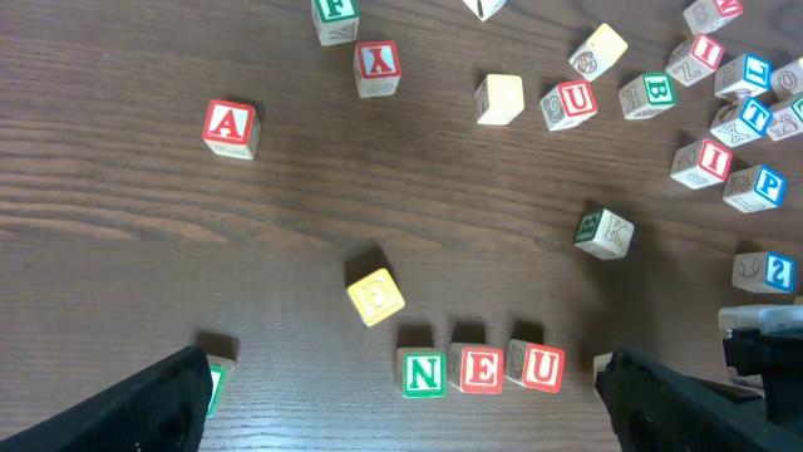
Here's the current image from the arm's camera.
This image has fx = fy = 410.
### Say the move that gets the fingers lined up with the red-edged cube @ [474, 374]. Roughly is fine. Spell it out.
Right by five centimetres / down by fifteen centimetres

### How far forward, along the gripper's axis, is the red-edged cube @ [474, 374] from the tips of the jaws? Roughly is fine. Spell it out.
Fourteen centimetres

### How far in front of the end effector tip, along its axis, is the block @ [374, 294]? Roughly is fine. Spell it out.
Sixteen centimetres

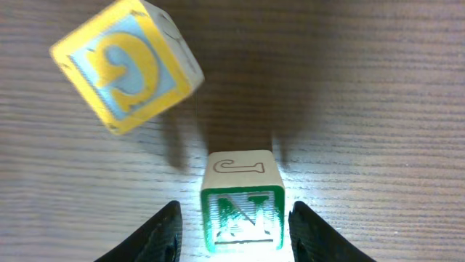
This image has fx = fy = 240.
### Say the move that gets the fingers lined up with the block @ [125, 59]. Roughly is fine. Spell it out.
Left by three centimetres / up by six centimetres

